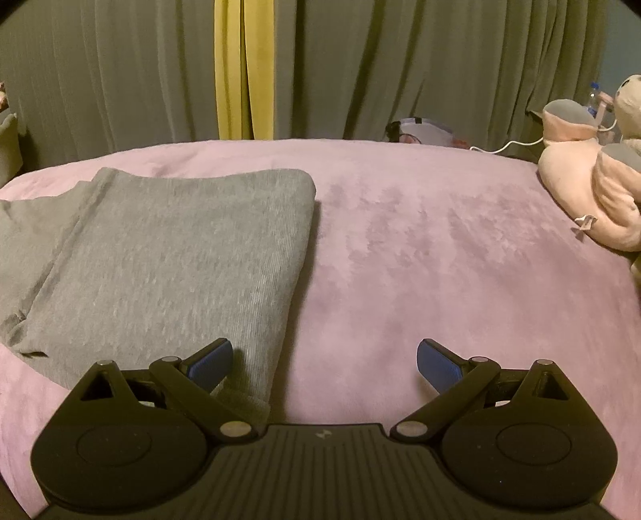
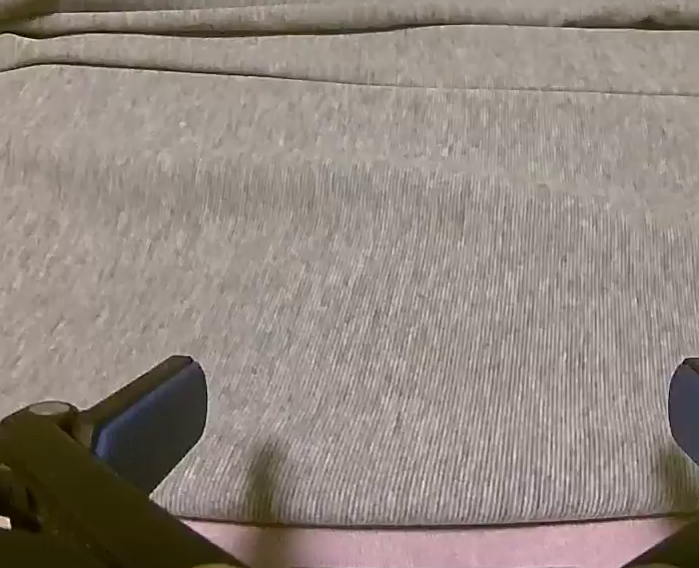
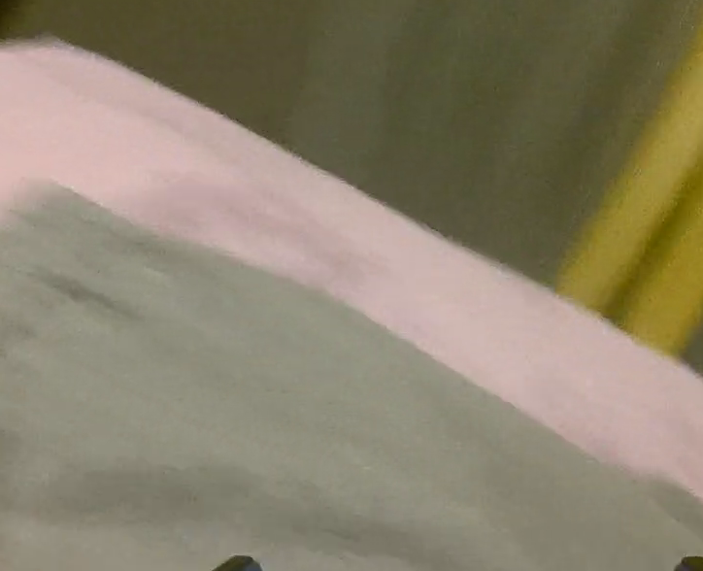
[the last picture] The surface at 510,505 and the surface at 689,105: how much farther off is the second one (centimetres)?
Roughly 72.5cm
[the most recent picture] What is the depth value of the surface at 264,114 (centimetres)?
Roughly 123.4cm
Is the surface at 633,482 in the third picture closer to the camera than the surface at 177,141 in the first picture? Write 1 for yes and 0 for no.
1
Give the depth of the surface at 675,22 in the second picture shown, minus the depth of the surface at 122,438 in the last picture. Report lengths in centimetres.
10.7cm
